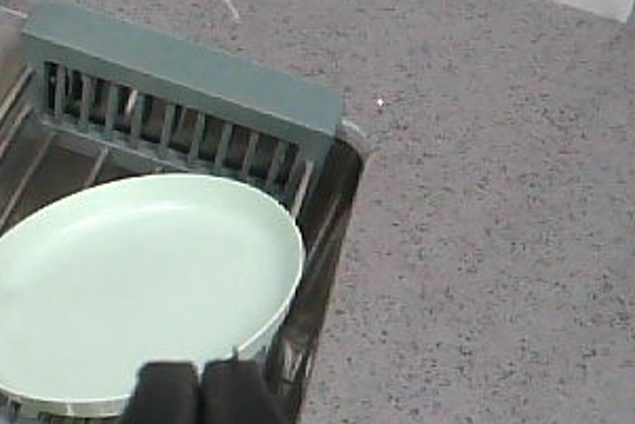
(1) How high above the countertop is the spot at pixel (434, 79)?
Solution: about 0 mm
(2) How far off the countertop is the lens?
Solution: about 408 mm
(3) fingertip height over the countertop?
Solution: about 299 mm
